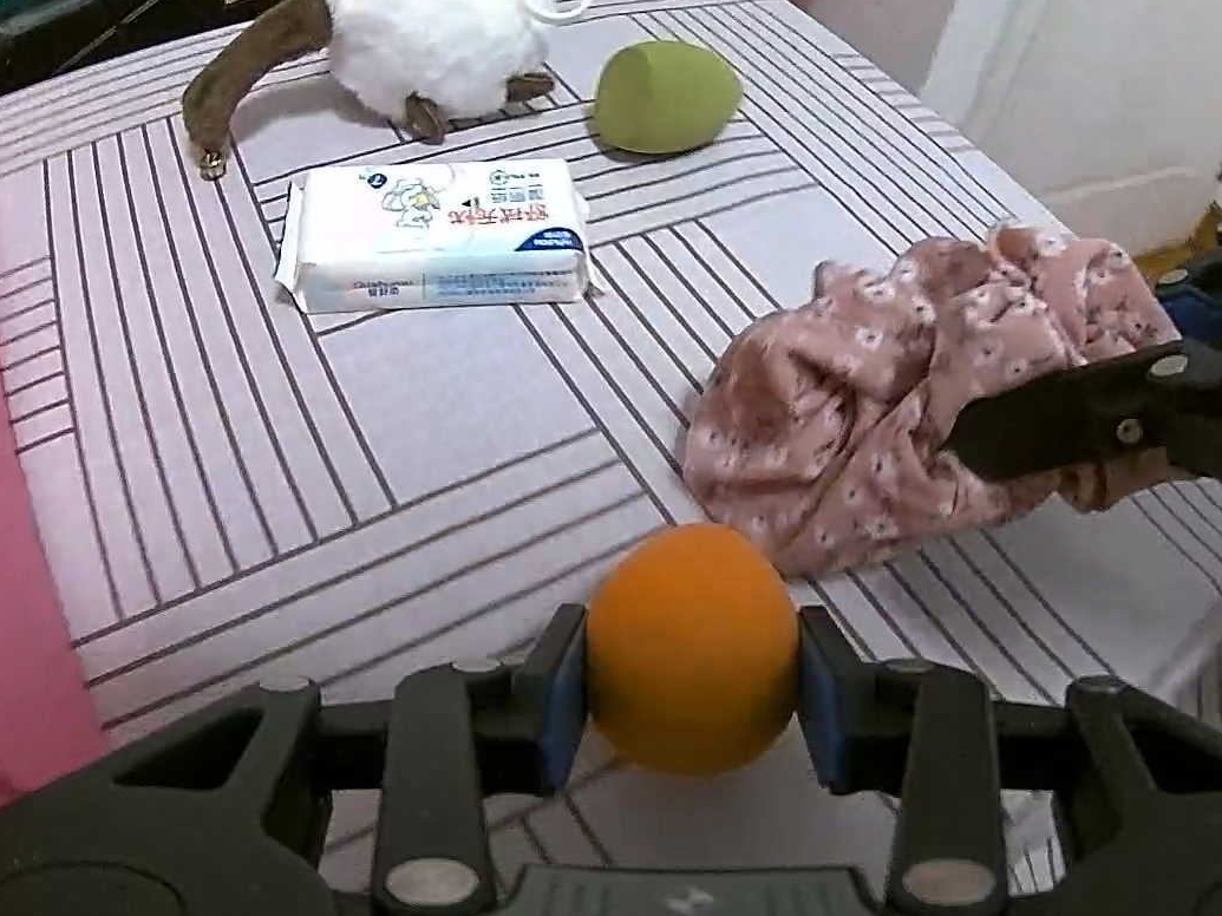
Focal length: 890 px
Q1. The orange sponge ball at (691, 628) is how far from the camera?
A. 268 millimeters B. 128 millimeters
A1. B.

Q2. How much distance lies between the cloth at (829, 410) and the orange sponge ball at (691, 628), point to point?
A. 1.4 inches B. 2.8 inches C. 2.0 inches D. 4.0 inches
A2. B.

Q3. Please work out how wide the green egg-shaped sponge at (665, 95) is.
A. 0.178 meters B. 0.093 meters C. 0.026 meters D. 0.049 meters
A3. D.

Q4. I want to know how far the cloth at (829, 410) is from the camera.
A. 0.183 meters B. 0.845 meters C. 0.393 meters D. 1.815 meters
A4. A.

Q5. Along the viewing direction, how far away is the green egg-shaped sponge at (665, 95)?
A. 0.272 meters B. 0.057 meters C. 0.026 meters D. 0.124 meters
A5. A.

